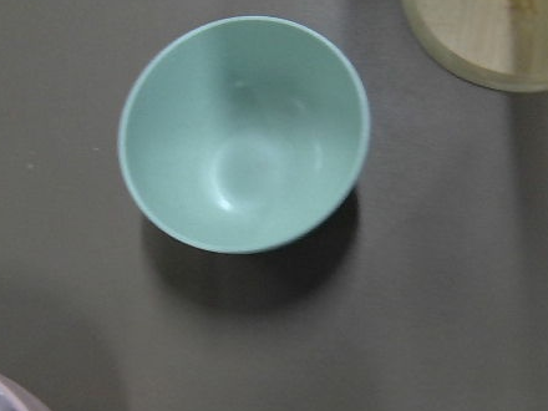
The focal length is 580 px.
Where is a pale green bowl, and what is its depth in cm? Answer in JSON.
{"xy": [244, 131], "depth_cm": 36.3}
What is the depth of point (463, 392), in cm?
32.3
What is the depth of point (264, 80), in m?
0.35
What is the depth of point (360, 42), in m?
0.37
